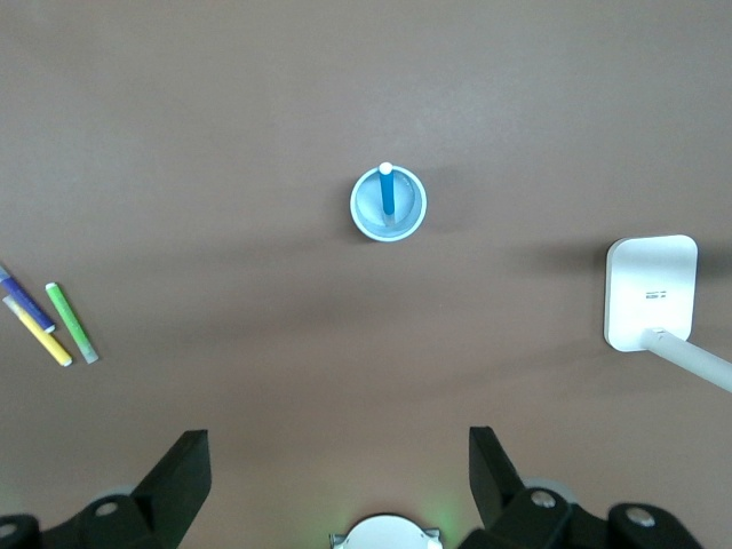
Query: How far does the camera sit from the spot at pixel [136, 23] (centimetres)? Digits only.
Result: 57.2
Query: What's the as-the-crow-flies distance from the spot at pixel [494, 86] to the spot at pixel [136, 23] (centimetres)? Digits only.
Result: 47.6
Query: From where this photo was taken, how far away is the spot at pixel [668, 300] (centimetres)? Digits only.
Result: 62.5
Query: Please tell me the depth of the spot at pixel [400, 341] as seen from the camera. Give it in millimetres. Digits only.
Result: 669
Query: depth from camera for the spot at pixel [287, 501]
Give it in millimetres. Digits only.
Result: 743
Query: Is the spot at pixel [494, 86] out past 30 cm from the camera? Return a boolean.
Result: True
